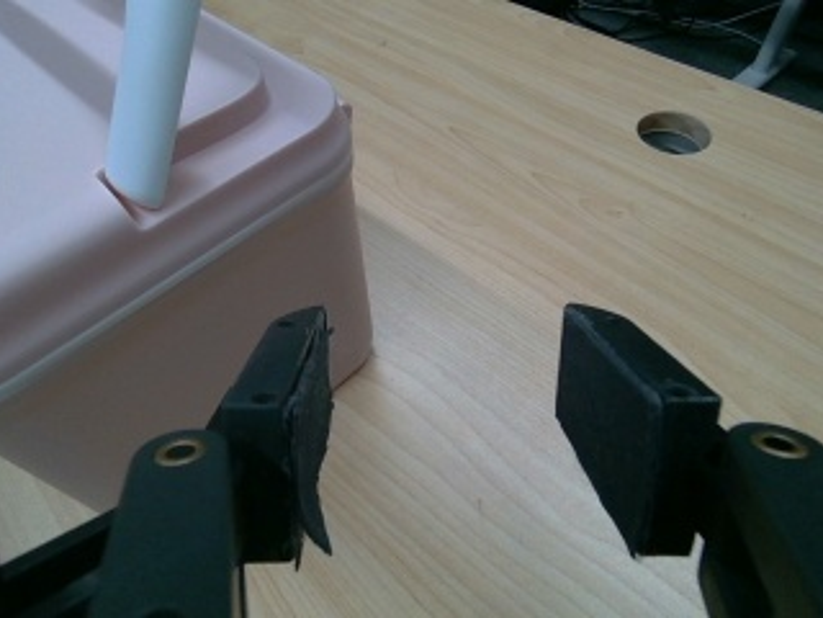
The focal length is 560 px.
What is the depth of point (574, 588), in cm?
22.6
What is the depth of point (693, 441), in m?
0.070
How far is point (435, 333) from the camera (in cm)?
30.4
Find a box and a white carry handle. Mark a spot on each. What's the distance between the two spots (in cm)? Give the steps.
Box: at (65, 310), depth ≈ 15.1 cm
White carry handle: at (129, 148), depth ≈ 14.9 cm
Gap across the image ≈ 4.7 cm
Depth gap = 15.1 - 14.9 = 0.2 cm
Total distance = √(gap across the image² + depth gap²) = √(4.7² + 0.2²) = 4.7 cm
